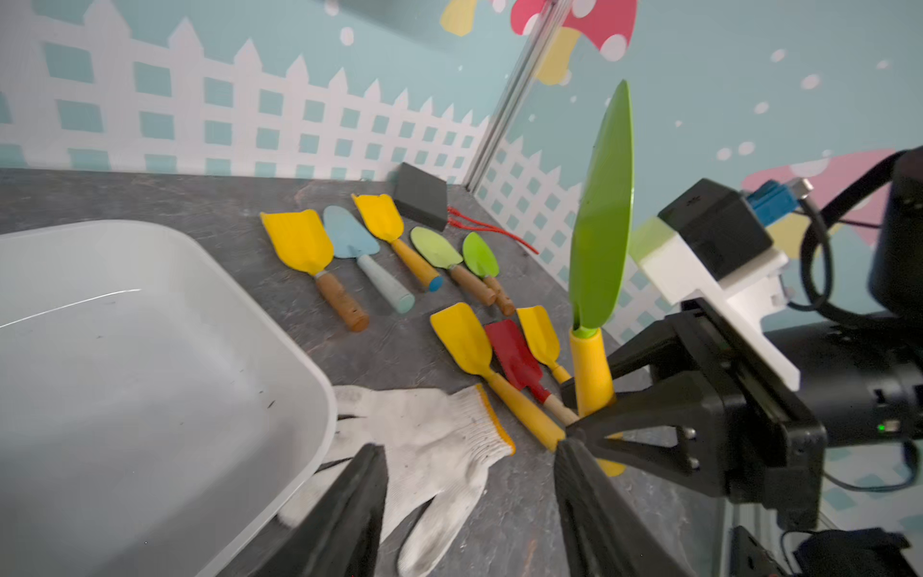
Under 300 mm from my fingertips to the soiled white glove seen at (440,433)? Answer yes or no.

Yes.

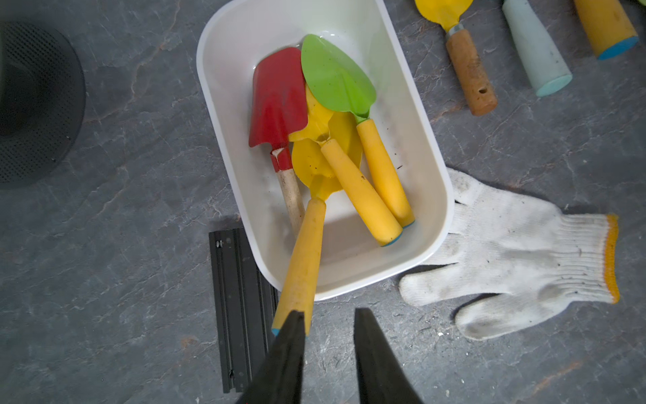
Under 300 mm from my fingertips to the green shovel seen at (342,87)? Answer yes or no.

Yes.

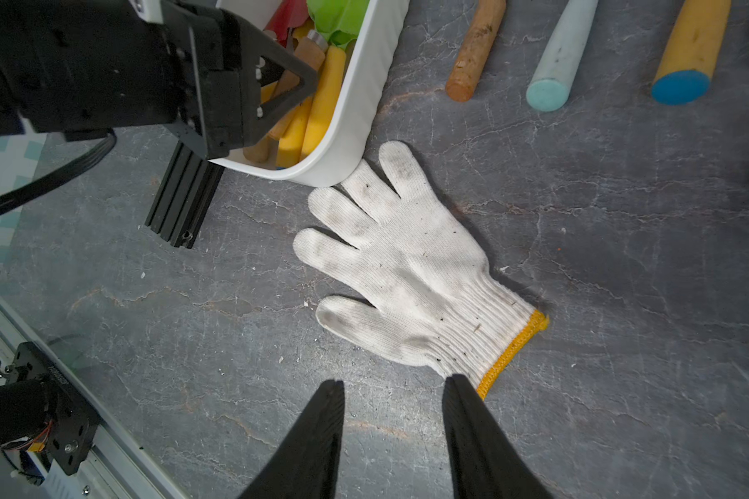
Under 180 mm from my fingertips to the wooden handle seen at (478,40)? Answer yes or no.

No.

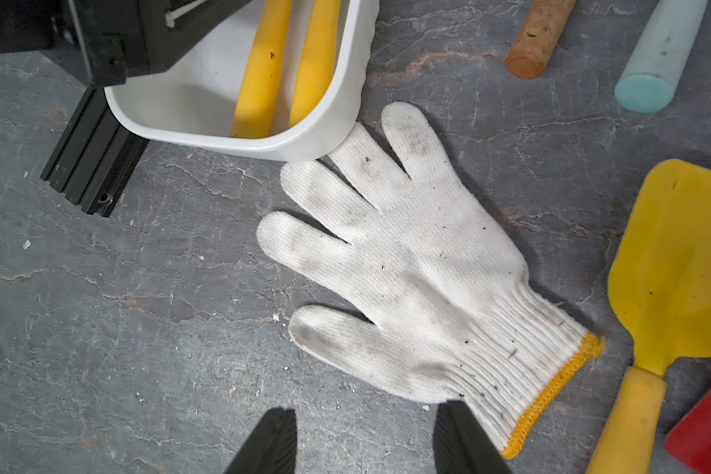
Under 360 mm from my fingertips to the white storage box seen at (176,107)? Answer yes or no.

Yes.

